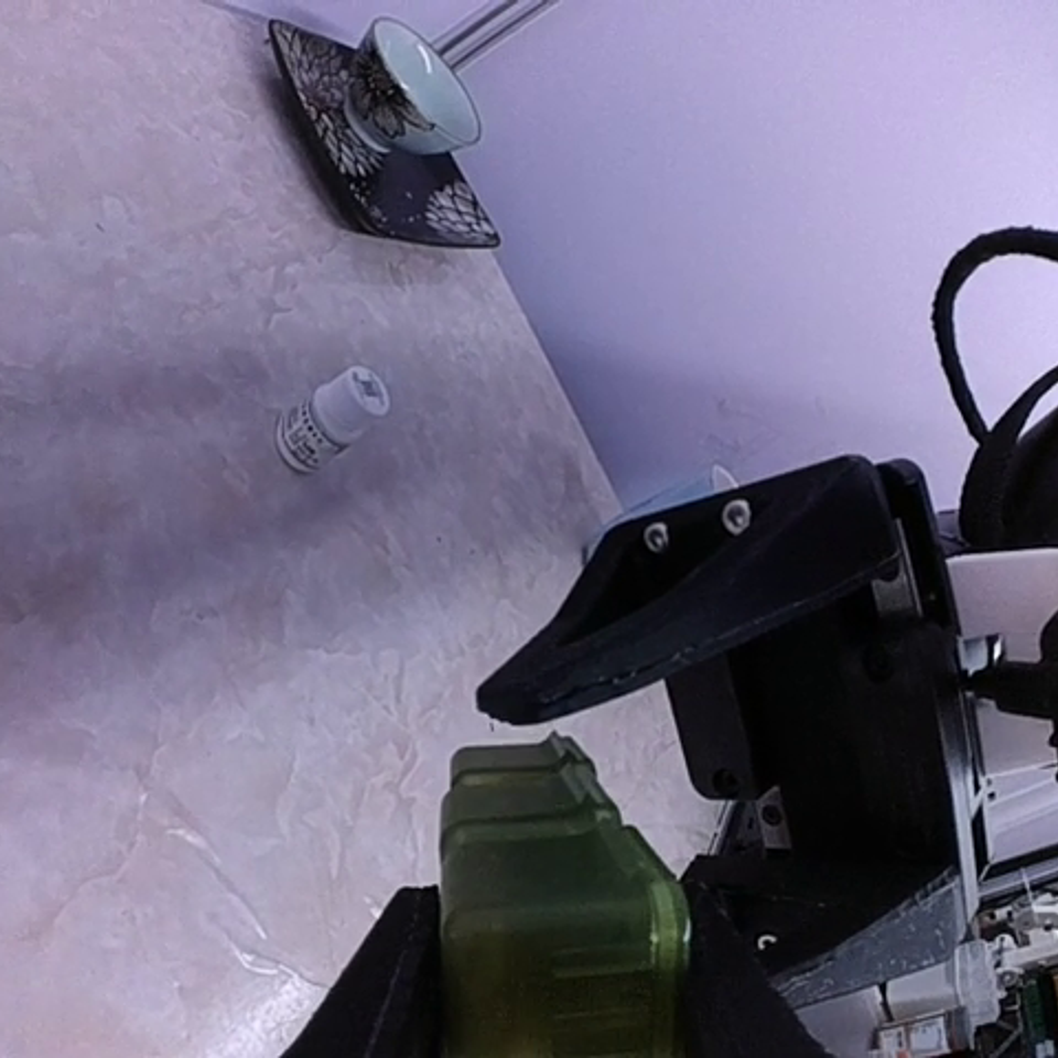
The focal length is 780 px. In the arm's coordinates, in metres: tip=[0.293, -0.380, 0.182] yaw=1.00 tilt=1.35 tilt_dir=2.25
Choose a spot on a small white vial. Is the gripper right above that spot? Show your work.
Small white vial: pixel (344, 408)
Spot straight below the gripper: (59, 957)
Error right in the picture ≈ 0.033 m
Error up in the picture ≈ 0.232 m
Picture right, in the arm's axes = (cos(yaw), sin(yaw)) = (cos(1.00), sin(1.00)) = (0.540, 0.841)
Picture up, in the arm's axes = (-sin(yaw), cos(yaw)) = (-0.841, 0.540)
Move = error right × picture right + error up × picture up = 0.033 × (0.540, 0.841) + 0.232 × (-0.841, 0.540) = (-0.177, 0.153) m
Target = tip + move = (0.293, -0.380) + (-0.177, 0.153) = (0.116, -0.227) m
Length of the move = √((-0.177)² + 0.153²) = 0.234 m
Lined up (within 0.02 m)? 0.234 ≥ 0.02, so no
